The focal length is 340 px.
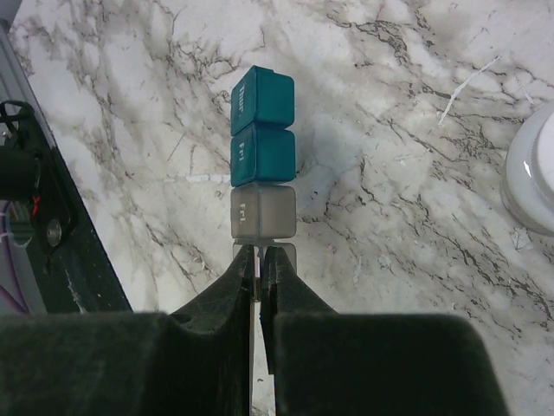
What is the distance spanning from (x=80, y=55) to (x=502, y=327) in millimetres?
464

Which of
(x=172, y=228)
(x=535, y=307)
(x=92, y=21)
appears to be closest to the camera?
(x=535, y=307)

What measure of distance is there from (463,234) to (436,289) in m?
0.03

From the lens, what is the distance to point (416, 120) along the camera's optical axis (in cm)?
19.3

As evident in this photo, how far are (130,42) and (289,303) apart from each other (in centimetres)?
35.1

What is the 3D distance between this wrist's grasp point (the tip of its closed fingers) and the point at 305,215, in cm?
8.3

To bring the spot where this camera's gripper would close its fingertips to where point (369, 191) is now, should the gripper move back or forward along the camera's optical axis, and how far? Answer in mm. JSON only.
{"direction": "forward", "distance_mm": 57}

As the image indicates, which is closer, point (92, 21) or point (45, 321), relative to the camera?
point (45, 321)

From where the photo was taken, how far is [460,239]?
179 mm

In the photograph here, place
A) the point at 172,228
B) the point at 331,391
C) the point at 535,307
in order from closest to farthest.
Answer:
the point at 331,391 → the point at 535,307 → the point at 172,228

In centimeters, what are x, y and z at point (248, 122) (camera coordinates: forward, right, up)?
(16.6, -1.4, 4.2)

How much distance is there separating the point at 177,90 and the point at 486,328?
11.17 inches

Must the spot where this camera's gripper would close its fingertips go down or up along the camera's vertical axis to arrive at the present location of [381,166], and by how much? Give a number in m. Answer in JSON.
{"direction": "up", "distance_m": 0.044}

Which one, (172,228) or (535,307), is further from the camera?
(172,228)

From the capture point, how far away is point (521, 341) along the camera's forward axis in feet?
0.54

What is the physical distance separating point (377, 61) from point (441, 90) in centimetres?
4.3

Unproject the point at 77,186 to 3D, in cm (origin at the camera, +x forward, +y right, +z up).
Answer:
(37.5, -22.3, 2.5)

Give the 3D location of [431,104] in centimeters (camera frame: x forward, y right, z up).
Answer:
(19.0, 8.6, 5.9)

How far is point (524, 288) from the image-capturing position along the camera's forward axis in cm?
16.4

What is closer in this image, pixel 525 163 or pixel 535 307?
pixel 525 163

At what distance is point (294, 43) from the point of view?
238 millimetres

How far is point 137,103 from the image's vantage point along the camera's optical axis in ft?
1.07

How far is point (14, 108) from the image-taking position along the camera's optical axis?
1.511 ft

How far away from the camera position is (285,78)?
17.1cm

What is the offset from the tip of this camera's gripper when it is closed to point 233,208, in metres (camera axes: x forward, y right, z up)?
(0.026, -0.016, 0.019)

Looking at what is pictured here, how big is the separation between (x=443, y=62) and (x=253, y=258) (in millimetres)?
155

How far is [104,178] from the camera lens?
1.146 feet
